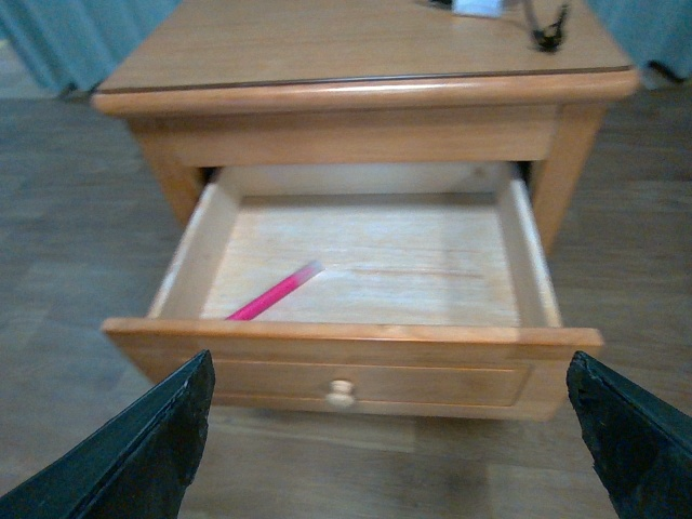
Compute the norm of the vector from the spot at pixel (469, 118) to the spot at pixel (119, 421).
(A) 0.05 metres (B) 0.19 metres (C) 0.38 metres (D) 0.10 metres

C

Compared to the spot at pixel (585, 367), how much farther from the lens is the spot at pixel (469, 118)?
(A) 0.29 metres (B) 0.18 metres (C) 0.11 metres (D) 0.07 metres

A

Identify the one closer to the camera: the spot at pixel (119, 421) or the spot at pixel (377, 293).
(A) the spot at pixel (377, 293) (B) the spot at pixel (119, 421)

B

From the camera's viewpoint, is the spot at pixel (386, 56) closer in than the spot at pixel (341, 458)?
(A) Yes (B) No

A

